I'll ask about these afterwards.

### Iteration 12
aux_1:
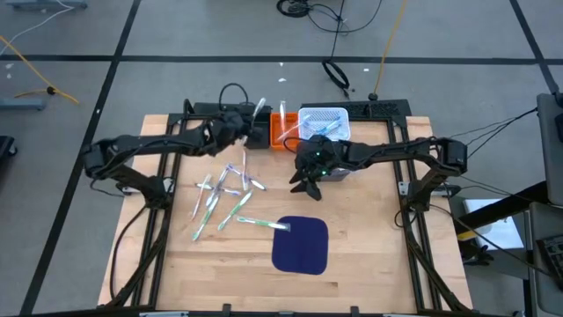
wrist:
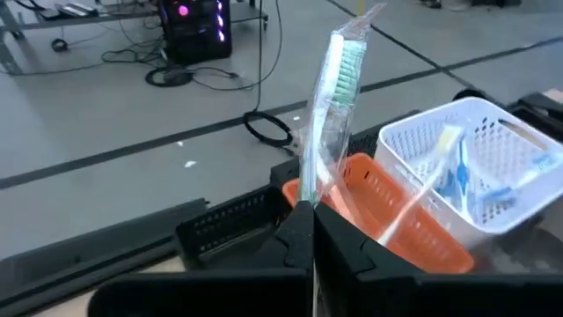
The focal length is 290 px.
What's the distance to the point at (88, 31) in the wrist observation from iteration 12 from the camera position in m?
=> 2.47
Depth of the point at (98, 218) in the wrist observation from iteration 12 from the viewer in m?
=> 1.25

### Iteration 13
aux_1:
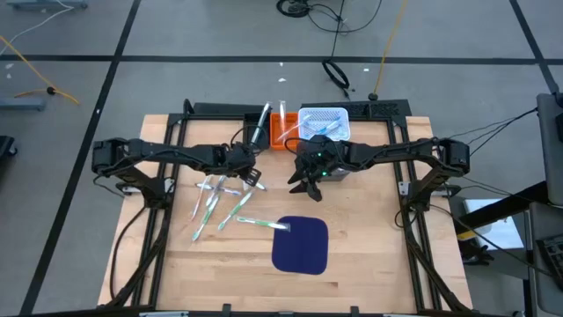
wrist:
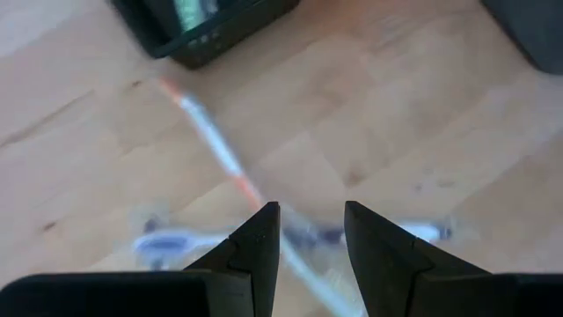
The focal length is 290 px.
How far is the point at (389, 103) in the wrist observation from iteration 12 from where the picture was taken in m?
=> 2.02
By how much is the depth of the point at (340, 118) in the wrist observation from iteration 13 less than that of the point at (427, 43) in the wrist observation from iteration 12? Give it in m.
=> 2.59

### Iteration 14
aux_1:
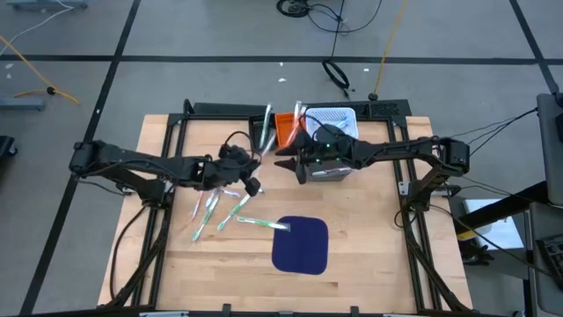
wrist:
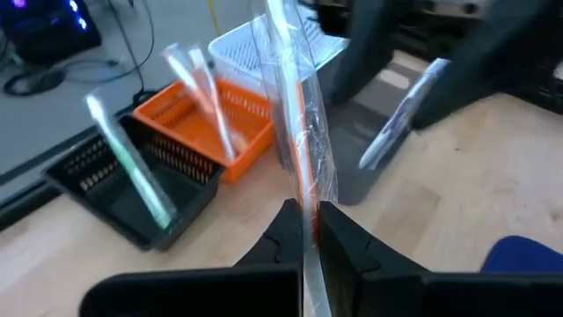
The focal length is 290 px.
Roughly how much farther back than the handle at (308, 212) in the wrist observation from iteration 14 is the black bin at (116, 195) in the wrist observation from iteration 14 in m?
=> 0.23
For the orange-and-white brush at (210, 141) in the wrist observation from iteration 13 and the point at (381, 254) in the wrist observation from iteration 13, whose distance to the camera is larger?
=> orange-and-white brush at (210, 141) in the wrist observation from iteration 13
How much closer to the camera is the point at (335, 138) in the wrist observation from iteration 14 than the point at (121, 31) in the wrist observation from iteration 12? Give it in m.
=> 2.09
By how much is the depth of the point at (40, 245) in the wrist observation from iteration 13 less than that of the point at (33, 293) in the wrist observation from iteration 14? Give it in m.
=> 0.10
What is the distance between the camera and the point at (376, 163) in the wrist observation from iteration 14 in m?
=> 0.35
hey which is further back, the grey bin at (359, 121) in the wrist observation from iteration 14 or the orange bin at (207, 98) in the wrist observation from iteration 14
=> grey bin
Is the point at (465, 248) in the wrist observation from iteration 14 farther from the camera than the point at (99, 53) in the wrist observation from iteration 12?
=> no
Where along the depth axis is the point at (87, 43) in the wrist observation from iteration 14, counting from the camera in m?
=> 2.01
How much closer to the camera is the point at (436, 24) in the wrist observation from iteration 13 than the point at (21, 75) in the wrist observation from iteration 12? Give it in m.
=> 1.77
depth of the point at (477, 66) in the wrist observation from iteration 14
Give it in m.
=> 0.11
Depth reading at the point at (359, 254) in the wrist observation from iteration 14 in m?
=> 0.07
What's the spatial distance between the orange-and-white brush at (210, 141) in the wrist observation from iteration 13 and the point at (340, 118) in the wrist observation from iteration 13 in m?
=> 0.08
